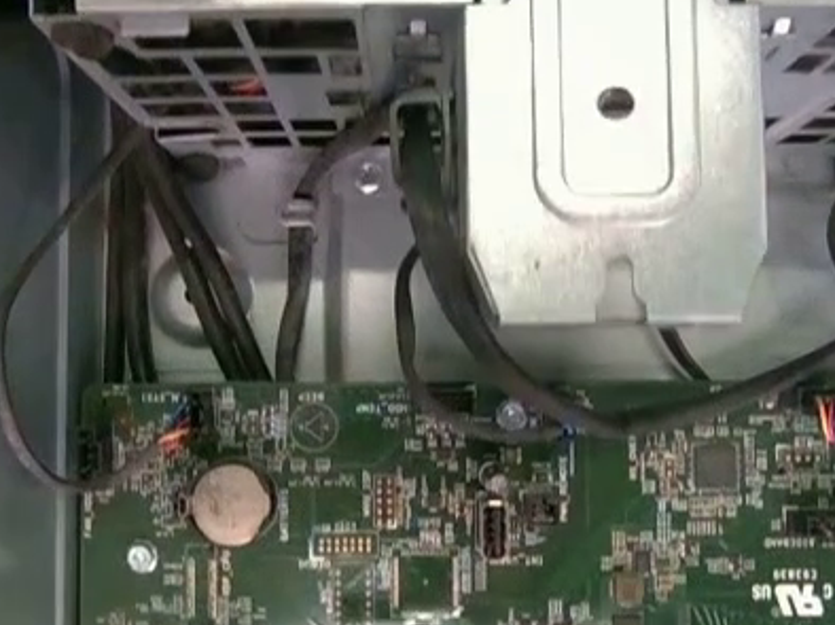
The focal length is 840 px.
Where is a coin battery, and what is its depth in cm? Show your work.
Location: (232, 503)
Edge pixels: (208, 538), (252, 468)
Apparent size = √((252 − 208)² + (538 − 468)²) = 83 px
Actual size ≈ 2.0 cm
Depth = focal length × actual size ÷ apparent size = 840 × 2.0 ÷ 83 = 20.2 cm
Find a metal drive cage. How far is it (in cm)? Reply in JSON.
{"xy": [607, 75], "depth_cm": 13.5}
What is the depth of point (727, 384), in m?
0.213
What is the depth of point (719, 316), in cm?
13.4
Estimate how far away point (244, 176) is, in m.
0.235
